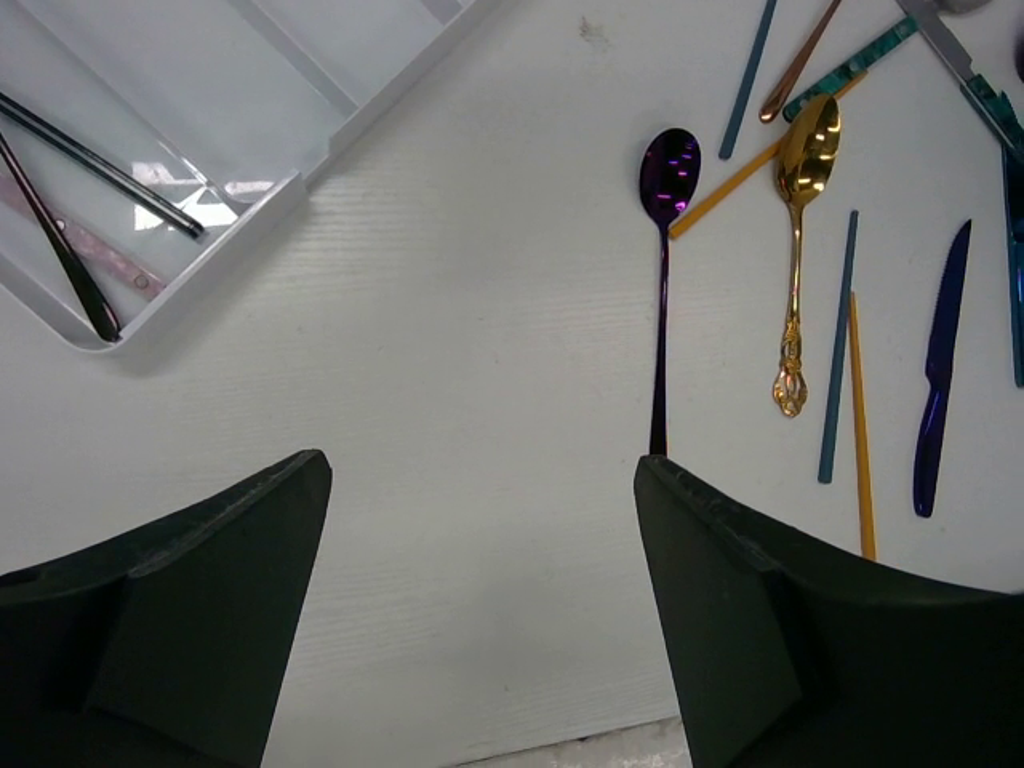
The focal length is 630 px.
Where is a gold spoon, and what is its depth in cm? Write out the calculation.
Position in the image: (800, 162)
Endpoints: (776, 403), (815, 102)
Apparent span = sqrt((815 - 776)**2 + (403 - 102)**2) = 304 px
Actual span ~ 18.9 cm
Depth = focal length * actual span / apparent span = 630 * 18.9 / 304 = 39.2 cm
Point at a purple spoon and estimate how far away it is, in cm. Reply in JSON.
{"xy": [671, 175], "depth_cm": 36.7}
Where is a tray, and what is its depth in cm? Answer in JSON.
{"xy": [320, 154], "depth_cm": 34.1}
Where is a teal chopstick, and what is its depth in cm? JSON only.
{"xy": [836, 351], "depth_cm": 42.0}
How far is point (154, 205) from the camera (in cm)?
31.9
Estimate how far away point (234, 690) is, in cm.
10.0
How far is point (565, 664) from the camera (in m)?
0.39
